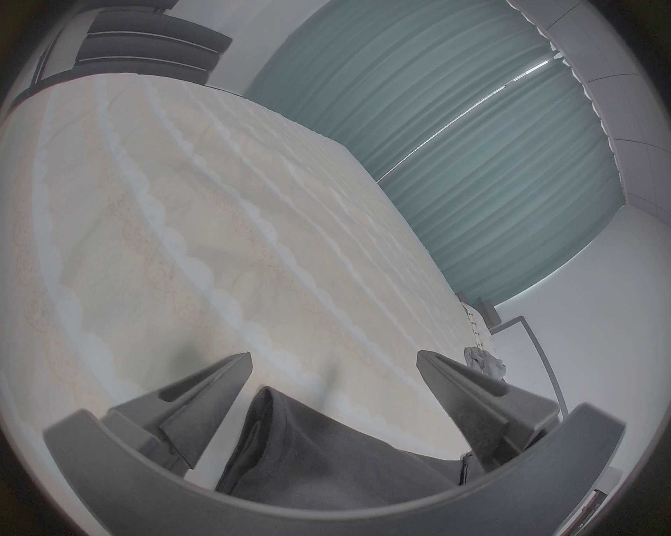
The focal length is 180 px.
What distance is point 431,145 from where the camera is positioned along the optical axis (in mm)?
1130

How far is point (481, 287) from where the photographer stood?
4.980 feet

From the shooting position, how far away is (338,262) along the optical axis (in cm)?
23.6

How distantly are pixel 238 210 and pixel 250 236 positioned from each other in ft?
0.098

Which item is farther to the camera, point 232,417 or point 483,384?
point 232,417

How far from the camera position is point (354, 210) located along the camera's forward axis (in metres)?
0.396

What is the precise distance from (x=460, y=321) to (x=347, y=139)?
153.8 cm

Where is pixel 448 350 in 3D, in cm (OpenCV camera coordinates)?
(30.5, 22.2, 41.4)

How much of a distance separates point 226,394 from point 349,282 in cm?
18.5

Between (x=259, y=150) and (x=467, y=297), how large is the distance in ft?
6.894

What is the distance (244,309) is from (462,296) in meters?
2.051

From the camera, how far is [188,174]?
0.127 m

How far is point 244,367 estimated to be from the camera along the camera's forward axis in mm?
84

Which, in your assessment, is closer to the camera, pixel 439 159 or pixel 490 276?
pixel 439 159

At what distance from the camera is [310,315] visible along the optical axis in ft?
0.517

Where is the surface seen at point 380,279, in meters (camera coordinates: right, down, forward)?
(0.078, 0.020, 0.307)

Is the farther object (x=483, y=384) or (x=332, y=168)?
(x=332, y=168)

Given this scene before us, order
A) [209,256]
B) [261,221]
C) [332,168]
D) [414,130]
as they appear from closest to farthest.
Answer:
[209,256], [261,221], [332,168], [414,130]

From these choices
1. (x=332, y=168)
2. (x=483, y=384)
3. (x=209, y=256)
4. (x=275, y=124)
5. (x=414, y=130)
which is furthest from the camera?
(x=414, y=130)

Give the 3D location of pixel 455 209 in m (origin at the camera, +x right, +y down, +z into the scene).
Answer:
(0.987, -0.475, 1.284)

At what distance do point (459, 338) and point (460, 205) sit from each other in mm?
1163

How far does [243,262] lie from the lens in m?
0.133

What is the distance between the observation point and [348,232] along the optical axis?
1.011 feet
